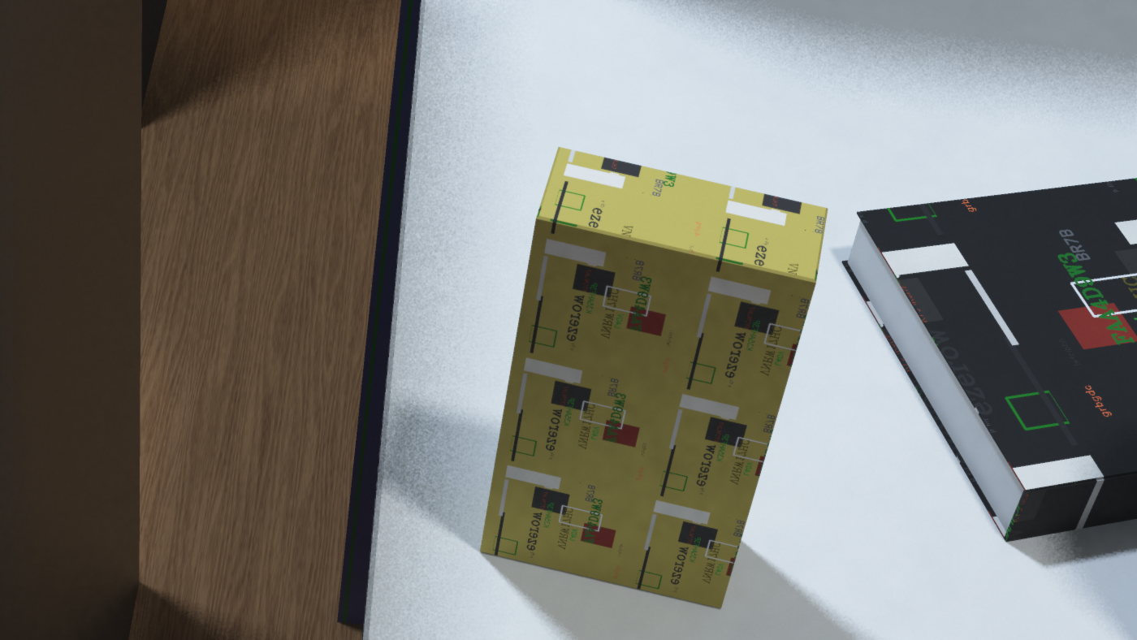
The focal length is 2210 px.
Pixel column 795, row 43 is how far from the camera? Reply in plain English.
I'd say 1.123 m.
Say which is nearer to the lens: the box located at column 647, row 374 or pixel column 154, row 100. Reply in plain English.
The box located at column 647, row 374 is nearer.
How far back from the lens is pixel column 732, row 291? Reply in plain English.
Pixel column 732, row 291 sits about 0.740 m away.
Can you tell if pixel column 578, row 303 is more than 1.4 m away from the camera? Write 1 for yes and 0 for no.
0
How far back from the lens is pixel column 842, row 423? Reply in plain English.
It's 0.931 m away.
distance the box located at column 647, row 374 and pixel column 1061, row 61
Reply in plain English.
Roughly 0.461 m.
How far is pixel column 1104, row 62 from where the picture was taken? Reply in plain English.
It's 1.148 m away.
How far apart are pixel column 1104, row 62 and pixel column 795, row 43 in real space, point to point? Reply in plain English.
Straight line: 0.165 m.
